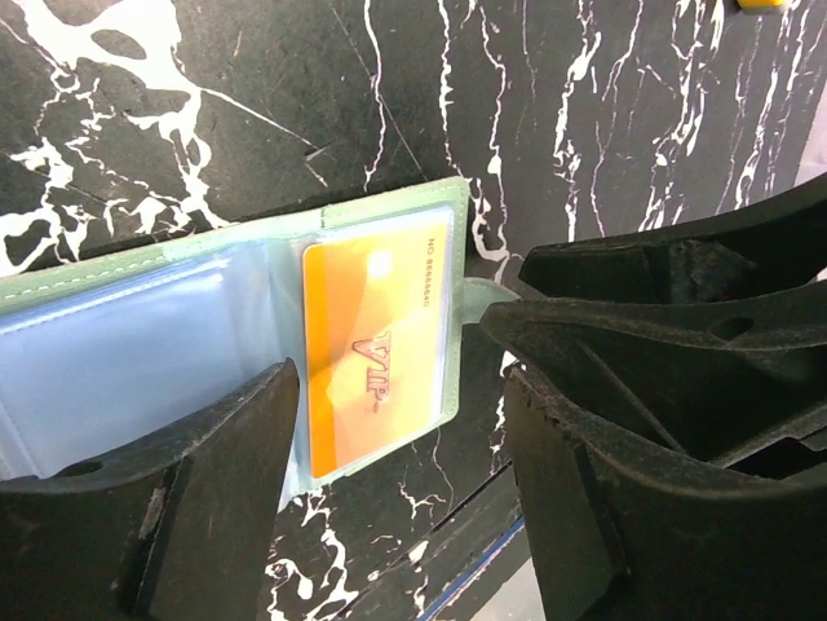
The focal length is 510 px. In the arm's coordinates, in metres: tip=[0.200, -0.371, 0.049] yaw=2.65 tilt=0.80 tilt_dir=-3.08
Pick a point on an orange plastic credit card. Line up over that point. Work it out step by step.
Orange plastic credit card: pixel (375, 313)
Where the gripper would land: (353, 348)
Gap right in the picture ~ 0.009 m
Gap up in the picture ~ 0.009 m
Picture right, in the arm's axes = (cos(yaw), sin(yaw)) = (cos(2.65), sin(2.65)) = (-0.882, 0.472)
Picture up, in the arm's axes = (-sin(yaw), cos(yaw)) = (-0.472, -0.882)
Move = gap right * picture right + gap up * picture up = 0.009 * (-0.882, 0.472) + 0.009 * (-0.472, -0.882) = (-0.012, -0.004) m
New position = tip + move = (0.200, -0.371) + (-0.012, -0.004) = (0.188, -0.375) m
Length of the move = sqrt((-0.012)**2 + (-0.004)**2) = 0.013 m
Lined up already (within 0.02 m)? 0.013 < 0.02, so yes
